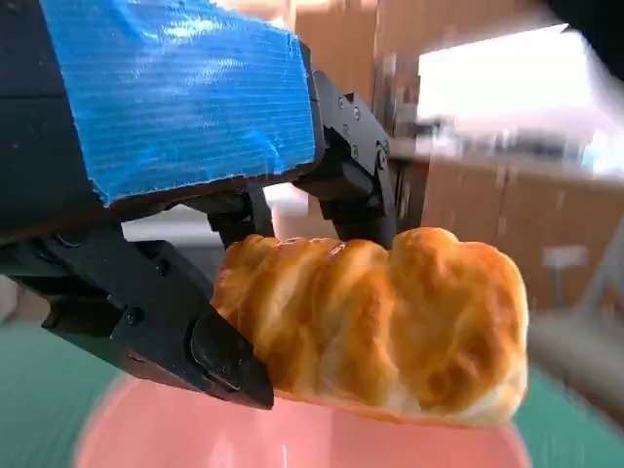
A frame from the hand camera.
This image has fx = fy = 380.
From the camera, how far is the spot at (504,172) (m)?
about 2.00 m
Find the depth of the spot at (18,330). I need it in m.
about 0.38 m
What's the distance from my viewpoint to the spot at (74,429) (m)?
about 0.27 m
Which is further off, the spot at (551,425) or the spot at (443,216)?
the spot at (443,216)
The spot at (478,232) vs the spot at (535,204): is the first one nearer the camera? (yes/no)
no
